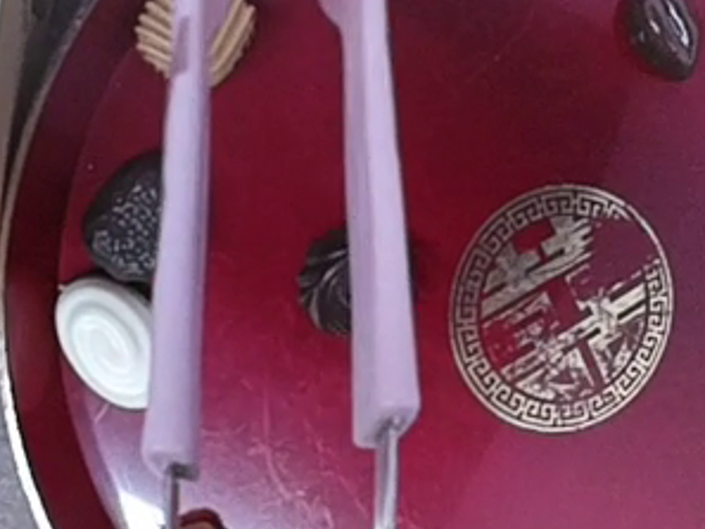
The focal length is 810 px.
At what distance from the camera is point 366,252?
3.89 inches

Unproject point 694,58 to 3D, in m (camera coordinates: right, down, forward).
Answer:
(0.101, -0.059, 0.216)

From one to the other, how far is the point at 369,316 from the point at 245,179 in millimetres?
121

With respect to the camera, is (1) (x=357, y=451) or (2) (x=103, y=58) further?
(1) (x=357, y=451)

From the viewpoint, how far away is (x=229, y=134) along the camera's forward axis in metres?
0.21

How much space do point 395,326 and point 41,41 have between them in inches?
5.80

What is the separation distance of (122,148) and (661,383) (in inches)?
6.71

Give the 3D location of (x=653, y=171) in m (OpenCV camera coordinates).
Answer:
(0.090, -0.026, 0.227)

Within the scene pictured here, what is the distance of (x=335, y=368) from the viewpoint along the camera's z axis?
0.22 metres

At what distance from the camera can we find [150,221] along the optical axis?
189 mm

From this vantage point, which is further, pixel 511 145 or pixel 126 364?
pixel 511 145

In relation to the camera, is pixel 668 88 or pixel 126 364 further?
pixel 668 88

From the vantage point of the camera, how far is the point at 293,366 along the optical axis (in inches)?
8.45

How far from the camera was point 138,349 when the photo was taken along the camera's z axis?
7.66 inches

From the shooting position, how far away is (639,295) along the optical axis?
228mm

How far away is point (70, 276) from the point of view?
0.20 m

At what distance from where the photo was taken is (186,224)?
100 mm

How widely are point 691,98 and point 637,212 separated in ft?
0.13

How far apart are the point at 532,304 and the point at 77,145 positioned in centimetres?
13.1

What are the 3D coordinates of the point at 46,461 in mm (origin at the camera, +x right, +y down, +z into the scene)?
(-77, 51, 190)

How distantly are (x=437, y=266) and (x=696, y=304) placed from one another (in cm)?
8.5
